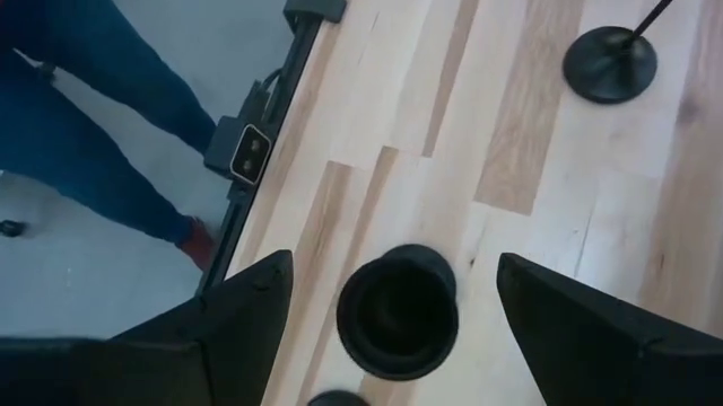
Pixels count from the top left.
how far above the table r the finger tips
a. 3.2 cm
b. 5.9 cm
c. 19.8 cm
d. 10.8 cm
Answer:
c.
